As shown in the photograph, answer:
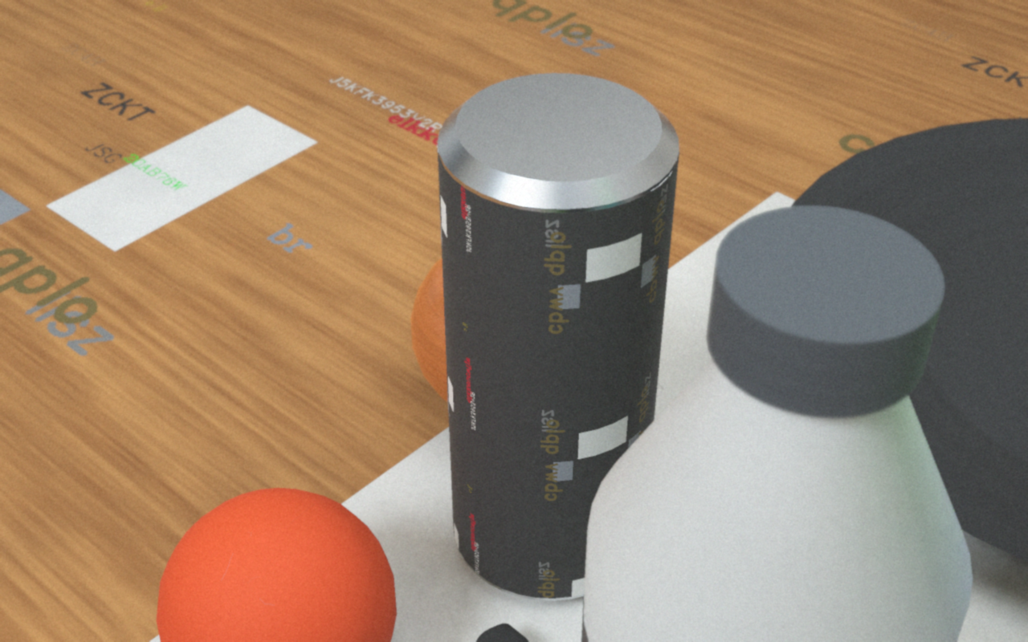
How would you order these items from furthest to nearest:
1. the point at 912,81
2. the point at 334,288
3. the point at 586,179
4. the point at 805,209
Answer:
the point at 912,81
the point at 334,288
the point at 586,179
the point at 805,209

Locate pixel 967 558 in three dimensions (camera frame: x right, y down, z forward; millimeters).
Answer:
(70, 37, 207)

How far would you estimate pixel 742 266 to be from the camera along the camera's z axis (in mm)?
179

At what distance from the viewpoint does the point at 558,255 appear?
28.1 centimetres

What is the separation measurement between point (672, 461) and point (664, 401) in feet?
0.741

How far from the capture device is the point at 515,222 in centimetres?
27.8

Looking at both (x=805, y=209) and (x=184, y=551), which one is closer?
(x=805, y=209)

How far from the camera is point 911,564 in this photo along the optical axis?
190 millimetres

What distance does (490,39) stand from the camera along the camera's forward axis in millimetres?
607

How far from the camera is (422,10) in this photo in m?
0.630

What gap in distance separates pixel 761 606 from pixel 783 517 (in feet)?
0.045

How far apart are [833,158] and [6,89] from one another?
0.348 metres

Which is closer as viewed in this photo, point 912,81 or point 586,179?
point 586,179

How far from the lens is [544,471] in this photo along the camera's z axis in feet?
1.060

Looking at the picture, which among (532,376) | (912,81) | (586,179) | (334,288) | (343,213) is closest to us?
(586,179)

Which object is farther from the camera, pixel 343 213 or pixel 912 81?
pixel 912 81

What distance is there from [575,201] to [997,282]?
241 millimetres

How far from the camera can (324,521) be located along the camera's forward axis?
31.0 centimetres

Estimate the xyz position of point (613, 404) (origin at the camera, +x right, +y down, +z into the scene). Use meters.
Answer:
(0.023, 0.020, 0.314)

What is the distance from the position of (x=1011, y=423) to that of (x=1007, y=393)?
0.014 m

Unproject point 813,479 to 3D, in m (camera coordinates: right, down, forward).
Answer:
(0.041, 0.022, 0.182)

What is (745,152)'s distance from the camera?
53.5cm

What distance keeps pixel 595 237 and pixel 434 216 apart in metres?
0.227
